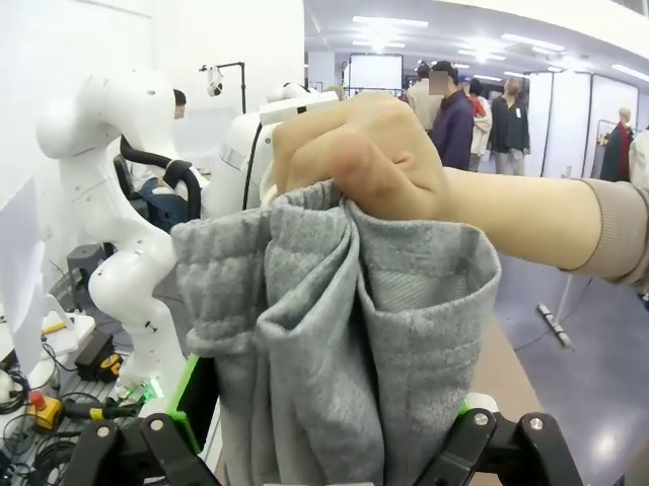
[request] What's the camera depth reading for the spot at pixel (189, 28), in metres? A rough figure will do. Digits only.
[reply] 3.3
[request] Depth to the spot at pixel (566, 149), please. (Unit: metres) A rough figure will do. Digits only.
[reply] 4.4
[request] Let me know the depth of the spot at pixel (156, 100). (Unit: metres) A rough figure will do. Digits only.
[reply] 0.5
